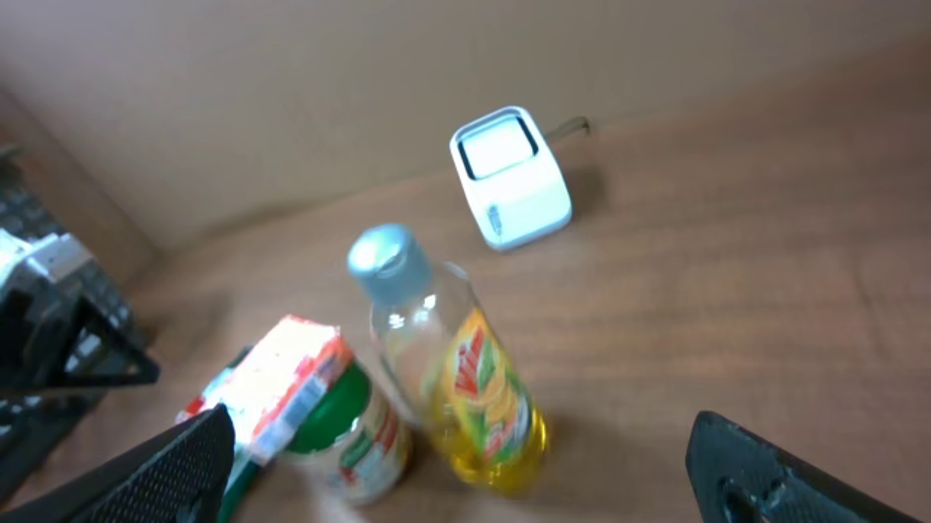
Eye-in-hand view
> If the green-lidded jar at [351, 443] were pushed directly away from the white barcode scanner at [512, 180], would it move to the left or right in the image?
left
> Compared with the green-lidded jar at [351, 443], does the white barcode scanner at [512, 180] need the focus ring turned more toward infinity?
yes
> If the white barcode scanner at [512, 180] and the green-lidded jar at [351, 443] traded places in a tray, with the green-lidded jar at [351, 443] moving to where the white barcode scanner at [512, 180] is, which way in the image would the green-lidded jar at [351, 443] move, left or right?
right
